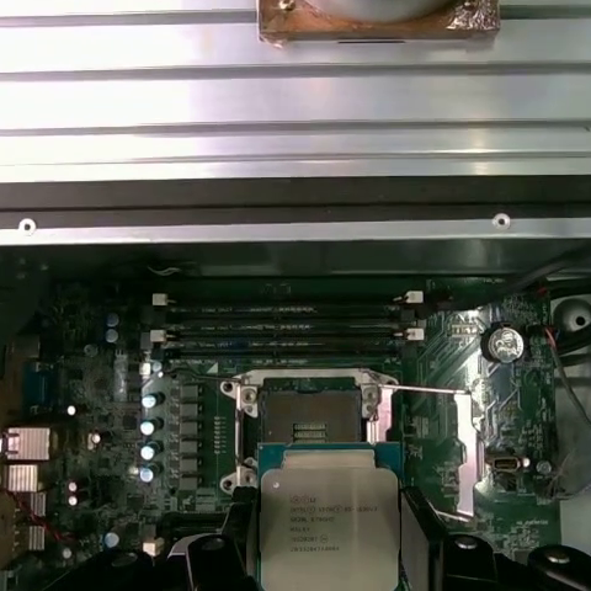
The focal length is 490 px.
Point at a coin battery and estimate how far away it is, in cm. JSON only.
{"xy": [505, 341], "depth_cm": 28.0}
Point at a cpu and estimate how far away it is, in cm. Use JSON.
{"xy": [326, 523], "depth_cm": 14.4}
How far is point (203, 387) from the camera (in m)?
0.28
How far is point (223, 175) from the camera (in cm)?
31.8
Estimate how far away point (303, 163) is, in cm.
31.8
